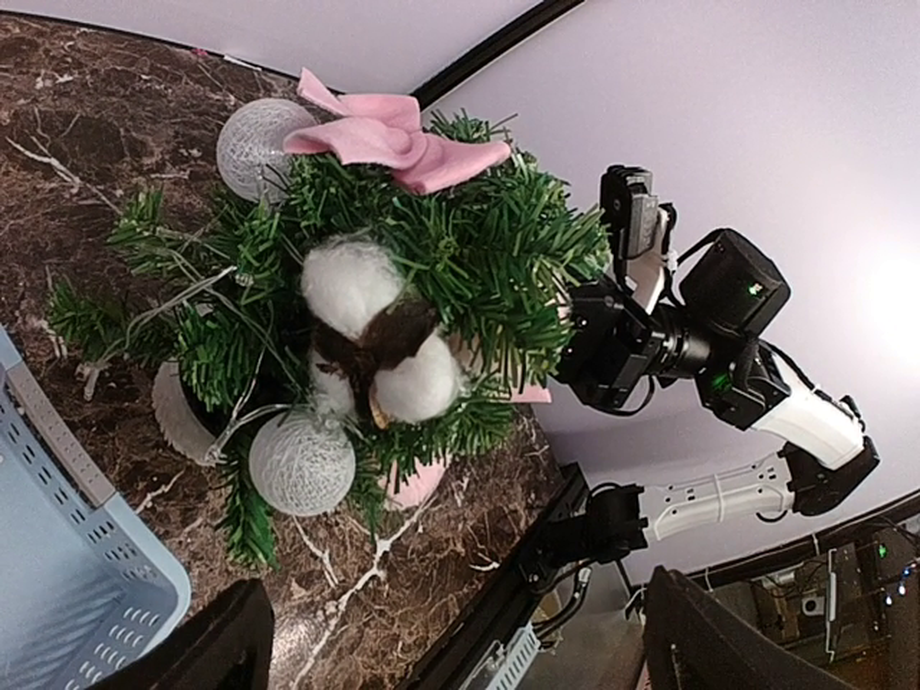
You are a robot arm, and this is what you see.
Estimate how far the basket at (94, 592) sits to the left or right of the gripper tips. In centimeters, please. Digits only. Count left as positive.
+21.3
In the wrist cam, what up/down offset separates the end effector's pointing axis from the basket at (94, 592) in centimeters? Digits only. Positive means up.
-13.4
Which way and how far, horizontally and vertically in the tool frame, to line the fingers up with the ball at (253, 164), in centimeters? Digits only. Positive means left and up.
[+8.5, +8.1]
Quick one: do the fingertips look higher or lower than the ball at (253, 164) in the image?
lower
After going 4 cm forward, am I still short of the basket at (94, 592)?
yes
